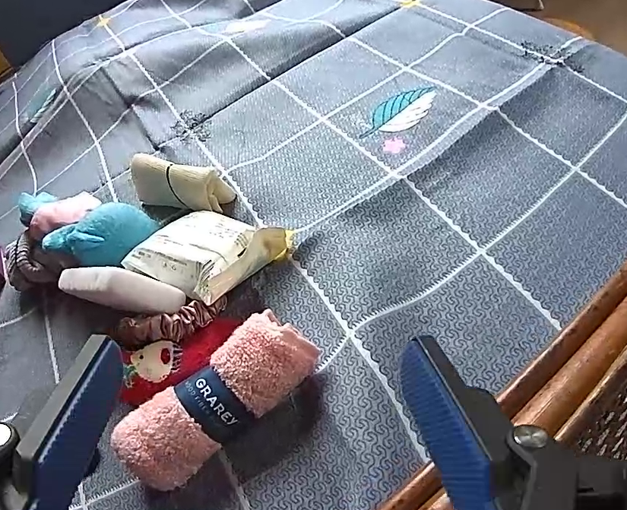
Q: From where the camera stands, is pixel (226, 96) or the brown scrunchie at (165, 318) closer? Don't guess: give "not visible" if it isn't shown.
A: the brown scrunchie at (165, 318)
Q: I want to know how far pixel (343, 439) is from the camera. [centimetres]
A: about 23.9 centimeters
